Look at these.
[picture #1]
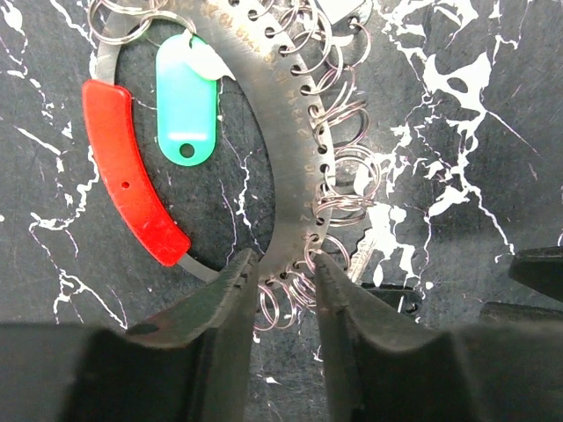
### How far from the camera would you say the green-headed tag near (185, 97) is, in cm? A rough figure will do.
15

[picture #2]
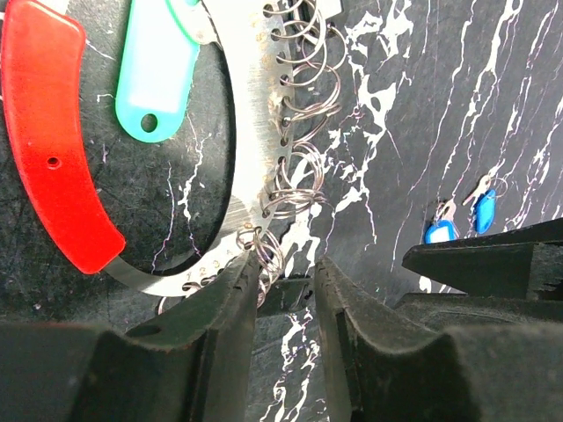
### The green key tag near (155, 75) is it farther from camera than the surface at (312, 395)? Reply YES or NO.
NO

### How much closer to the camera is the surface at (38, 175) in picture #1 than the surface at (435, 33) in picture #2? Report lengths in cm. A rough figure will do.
3

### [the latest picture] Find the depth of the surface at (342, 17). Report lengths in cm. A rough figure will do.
15

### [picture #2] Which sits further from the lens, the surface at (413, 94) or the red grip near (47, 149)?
surface at (413, 94)

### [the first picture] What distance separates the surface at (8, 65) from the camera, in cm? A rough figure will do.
14

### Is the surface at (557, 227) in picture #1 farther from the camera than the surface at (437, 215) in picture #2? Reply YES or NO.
NO

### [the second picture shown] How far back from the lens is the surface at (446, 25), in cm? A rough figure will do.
19

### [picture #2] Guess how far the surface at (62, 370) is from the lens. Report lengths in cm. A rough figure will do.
3

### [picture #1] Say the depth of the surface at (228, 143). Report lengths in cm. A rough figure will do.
16

